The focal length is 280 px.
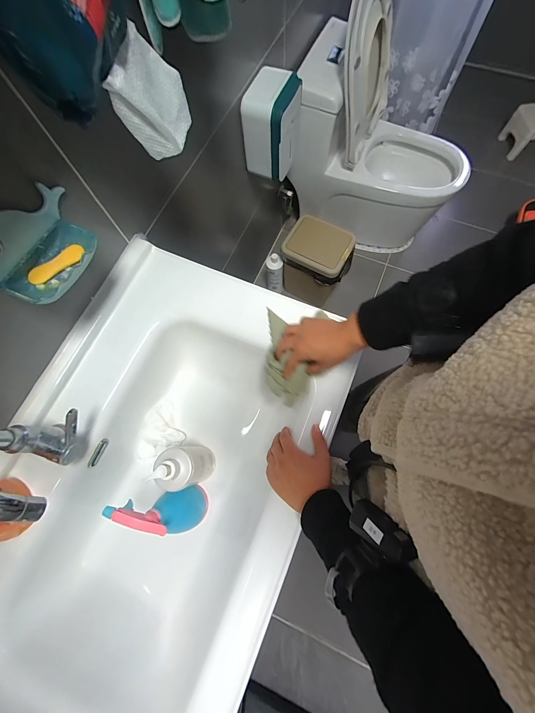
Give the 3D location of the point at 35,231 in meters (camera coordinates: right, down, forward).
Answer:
(-0.320, -0.173, 0.390)

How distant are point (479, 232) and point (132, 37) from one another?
1.913 m

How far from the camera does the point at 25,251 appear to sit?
1.273 ft

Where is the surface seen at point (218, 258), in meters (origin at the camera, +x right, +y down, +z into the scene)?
(-0.242, -0.480, 1.381)

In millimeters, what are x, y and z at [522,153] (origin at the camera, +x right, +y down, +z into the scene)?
(1577, -1254, 1746)

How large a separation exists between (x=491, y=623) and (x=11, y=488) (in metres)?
0.614

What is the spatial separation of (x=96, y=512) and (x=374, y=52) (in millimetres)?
1593

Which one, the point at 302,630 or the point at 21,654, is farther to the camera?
the point at 302,630

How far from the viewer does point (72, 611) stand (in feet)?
1.567

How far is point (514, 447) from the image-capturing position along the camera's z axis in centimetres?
13.4

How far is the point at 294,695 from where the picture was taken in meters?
0.941

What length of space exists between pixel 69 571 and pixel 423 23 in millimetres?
1999

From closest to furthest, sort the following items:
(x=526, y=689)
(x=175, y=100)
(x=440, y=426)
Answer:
(x=526, y=689), (x=440, y=426), (x=175, y=100)

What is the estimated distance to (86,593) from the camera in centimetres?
50.2

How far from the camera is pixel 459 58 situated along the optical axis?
3.755 feet

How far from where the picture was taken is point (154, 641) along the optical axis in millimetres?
484

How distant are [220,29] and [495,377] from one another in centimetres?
59.0

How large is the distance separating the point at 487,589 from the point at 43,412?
2.008 feet

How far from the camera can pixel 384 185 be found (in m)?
1.164

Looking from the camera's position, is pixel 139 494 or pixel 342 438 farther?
pixel 342 438

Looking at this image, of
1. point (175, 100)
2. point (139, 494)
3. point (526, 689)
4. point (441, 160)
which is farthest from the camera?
point (441, 160)

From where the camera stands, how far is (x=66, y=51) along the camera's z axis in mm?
254
